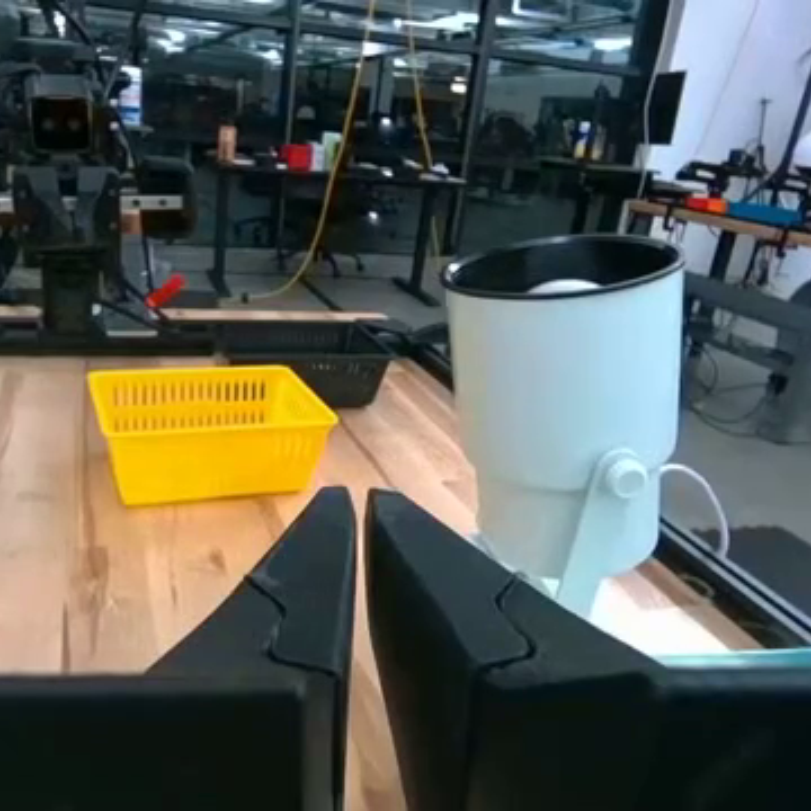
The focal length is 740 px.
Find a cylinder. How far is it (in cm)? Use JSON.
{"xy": [564, 305], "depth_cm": 29.9}
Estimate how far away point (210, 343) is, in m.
0.762
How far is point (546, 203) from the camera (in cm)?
454.9
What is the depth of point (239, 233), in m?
4.377
